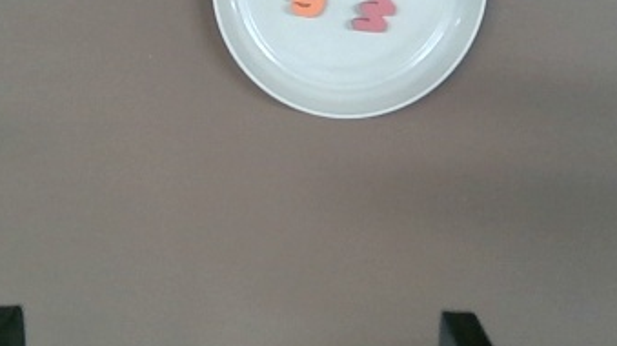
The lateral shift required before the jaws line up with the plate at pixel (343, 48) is 5.9 cm right.
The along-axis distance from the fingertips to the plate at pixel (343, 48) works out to 37.9 cm.
